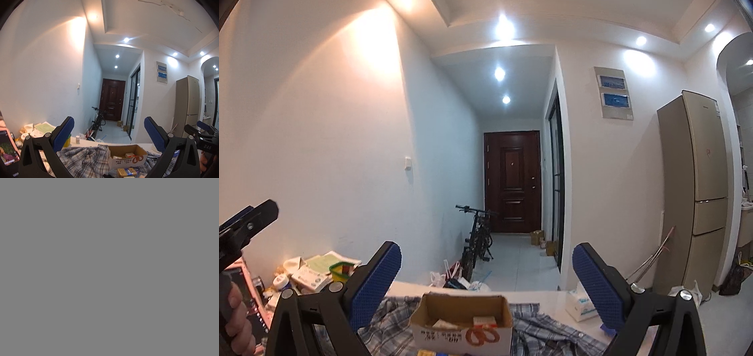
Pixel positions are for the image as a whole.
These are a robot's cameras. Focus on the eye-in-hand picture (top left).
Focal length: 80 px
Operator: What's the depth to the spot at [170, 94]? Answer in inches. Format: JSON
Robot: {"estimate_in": 63}
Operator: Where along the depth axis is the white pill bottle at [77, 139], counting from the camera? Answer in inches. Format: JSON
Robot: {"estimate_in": 21}
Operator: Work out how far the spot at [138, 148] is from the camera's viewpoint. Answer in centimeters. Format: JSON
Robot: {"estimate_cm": 43}
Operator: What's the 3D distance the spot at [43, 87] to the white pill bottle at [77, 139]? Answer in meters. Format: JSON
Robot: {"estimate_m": 0.55}
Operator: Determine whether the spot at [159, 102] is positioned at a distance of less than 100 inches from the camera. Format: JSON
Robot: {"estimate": true}
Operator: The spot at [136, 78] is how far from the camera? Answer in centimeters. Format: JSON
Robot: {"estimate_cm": 268}
